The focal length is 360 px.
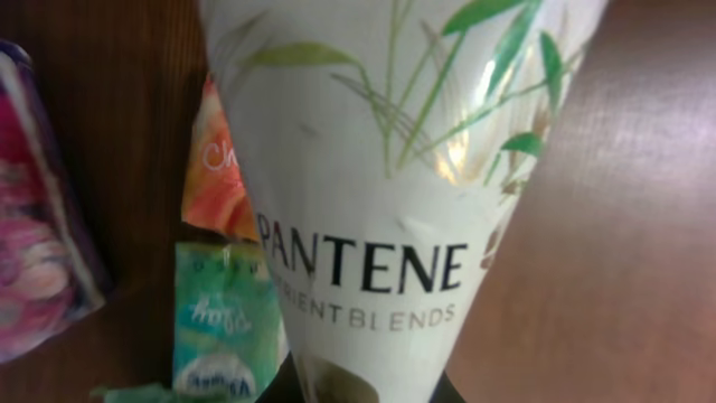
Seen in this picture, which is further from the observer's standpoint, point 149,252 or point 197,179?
point 149,252

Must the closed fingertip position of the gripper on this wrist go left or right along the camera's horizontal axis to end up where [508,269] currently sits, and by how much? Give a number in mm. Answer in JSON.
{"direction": "right", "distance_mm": 83}

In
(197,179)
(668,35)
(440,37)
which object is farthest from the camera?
(668,35)

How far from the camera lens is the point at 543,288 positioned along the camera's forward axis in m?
0.197

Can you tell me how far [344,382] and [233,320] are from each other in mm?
122

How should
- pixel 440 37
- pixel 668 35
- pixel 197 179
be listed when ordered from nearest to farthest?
pixel 440 37 → pixel 197 179 → pixel 668 35

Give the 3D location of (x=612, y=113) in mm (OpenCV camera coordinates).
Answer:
(134, -45, 187)

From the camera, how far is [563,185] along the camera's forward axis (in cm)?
19.1

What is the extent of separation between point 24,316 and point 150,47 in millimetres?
126

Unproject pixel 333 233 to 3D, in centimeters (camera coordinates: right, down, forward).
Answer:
(-0.3, 0.5, 5.0)

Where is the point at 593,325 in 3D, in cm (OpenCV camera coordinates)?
(13.3, 7.0, 20.0)

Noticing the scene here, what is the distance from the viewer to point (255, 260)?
169 mm

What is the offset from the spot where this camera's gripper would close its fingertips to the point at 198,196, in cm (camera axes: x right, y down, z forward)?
(-7.0, -3.7, 6.8)

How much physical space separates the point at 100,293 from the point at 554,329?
230mm

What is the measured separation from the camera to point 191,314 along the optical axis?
0.549 ft

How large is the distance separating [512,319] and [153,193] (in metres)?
0.201

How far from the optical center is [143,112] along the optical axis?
0.583 ft

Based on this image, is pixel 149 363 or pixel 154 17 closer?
pixel 154 17

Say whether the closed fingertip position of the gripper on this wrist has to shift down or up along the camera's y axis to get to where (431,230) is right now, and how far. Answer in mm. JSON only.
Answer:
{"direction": "up", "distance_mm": 31}

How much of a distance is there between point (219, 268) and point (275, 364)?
5.4 cm

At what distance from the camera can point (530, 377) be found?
0.202 m

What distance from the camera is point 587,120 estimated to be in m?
0.187

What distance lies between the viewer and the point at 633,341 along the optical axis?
0.665 ft

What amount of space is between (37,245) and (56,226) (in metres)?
0.012

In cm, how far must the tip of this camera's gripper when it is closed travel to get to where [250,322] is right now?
9.0

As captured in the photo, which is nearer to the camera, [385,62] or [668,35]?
[385,62]

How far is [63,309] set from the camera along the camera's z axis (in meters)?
0.142
